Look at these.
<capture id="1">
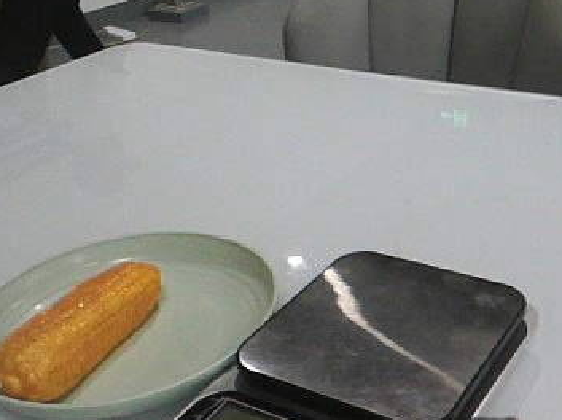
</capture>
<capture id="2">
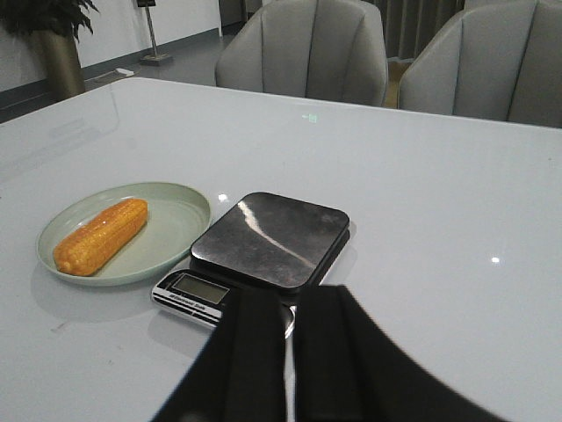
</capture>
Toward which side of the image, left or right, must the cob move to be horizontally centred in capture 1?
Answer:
Right.
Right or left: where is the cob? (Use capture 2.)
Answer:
Left.
